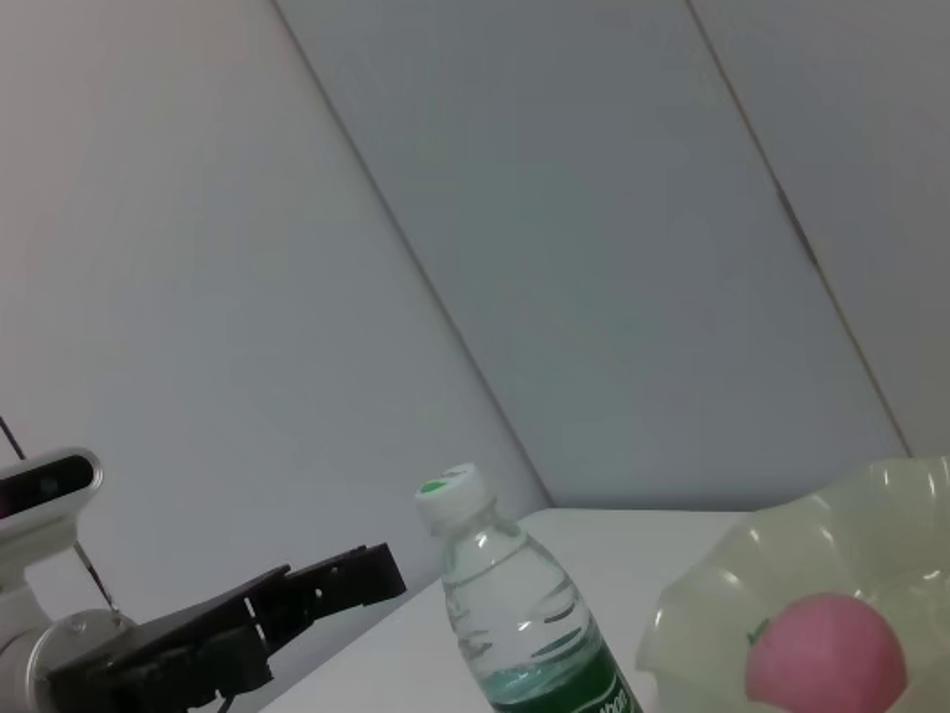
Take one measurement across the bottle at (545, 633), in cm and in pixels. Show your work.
Real size: about 5.8 cm
Edge pixels: (472, 671), (590, 610)
Size in the image = sqrt((590 - 472)^2 + (671 - 610)^2) = 133 px
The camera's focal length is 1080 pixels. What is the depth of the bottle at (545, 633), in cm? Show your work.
Depth = focal length * real size / size in the image = 1080 * 5.8 / 133 = 47.1 cm
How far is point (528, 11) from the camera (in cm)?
69.3
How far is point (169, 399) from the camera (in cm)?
88.1
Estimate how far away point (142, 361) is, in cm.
87.4
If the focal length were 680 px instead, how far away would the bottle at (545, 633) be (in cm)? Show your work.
Depth = focal length * real size / size in the image = 680 * 5.8 / 133 = 29.7 cm
